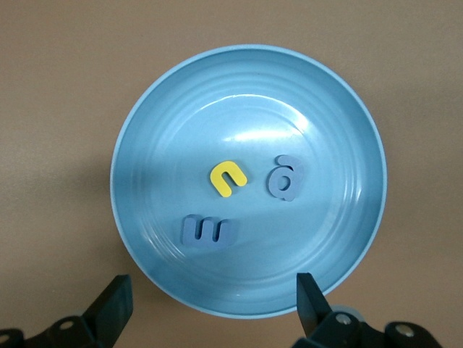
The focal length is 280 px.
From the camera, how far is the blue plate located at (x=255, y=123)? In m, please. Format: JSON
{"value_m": 0.213}
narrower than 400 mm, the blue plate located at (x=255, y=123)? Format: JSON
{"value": true}
